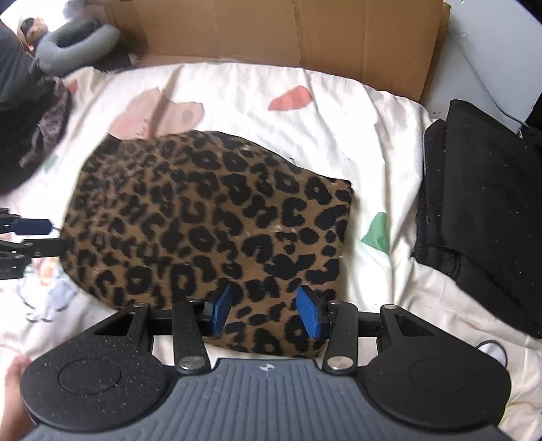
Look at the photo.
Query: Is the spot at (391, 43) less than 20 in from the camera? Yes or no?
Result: yes
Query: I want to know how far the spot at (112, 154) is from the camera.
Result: 11.0 in
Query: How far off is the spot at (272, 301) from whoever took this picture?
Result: 7.5 in
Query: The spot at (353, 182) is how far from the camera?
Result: 10.2 in
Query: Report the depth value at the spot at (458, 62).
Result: 9.2 in
